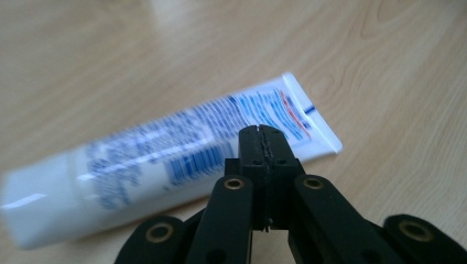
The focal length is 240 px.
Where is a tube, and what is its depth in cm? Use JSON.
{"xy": [176, 156], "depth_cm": 11.2}
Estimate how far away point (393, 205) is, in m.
0.13
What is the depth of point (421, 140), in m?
0.15
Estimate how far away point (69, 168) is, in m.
0.11
